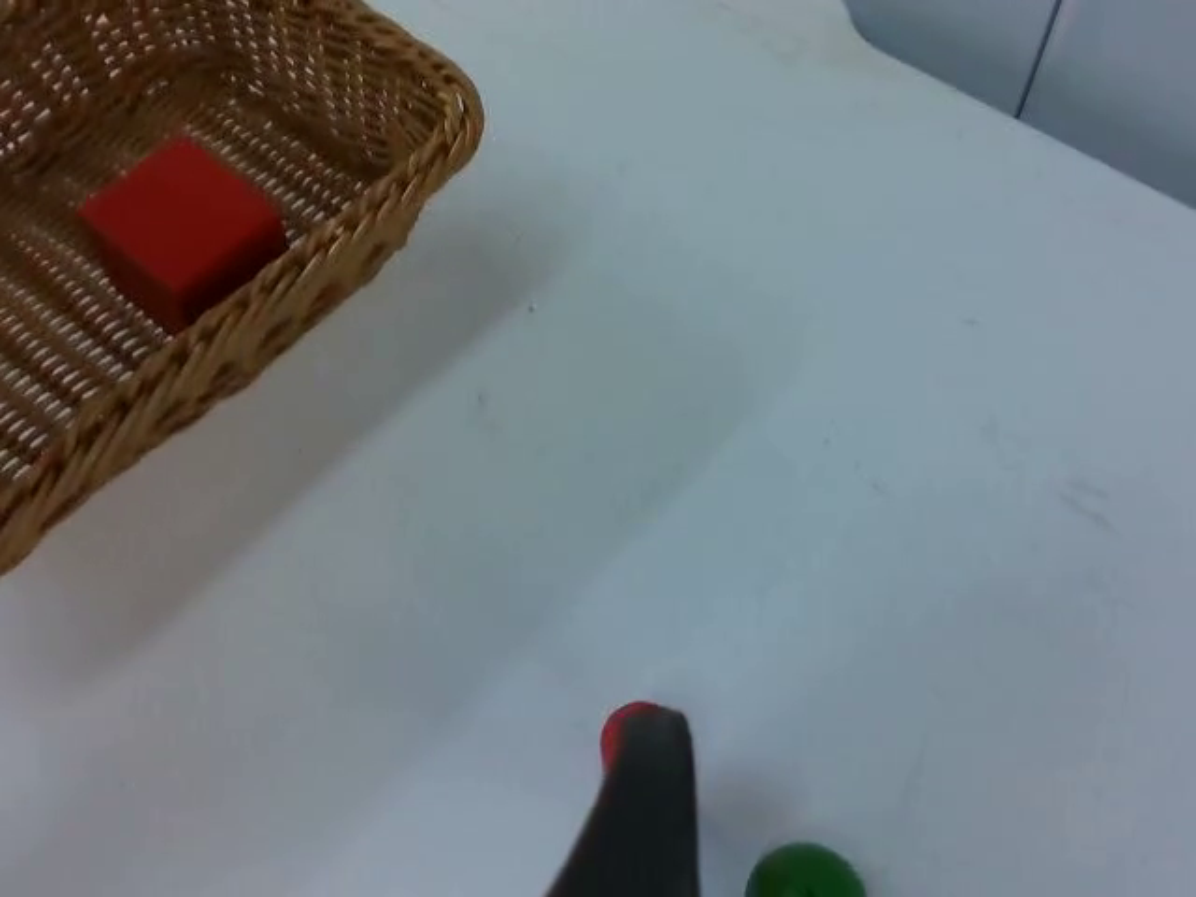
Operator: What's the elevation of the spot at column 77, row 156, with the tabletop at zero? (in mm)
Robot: ~39 mm
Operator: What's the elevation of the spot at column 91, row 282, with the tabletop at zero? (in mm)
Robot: ~39 mm
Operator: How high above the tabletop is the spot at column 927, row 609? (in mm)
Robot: ~0 mm
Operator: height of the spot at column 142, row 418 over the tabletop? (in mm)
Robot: ~96 mm
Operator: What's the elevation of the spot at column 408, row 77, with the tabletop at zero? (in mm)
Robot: ~109 mm
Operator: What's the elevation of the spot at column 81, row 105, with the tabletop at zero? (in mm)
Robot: ~52 mm
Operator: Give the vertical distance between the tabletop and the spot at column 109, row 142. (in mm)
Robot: ~40 mm
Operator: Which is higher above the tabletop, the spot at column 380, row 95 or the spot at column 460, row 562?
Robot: the spot at column 380, row 95
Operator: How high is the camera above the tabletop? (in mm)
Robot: ~443 mm
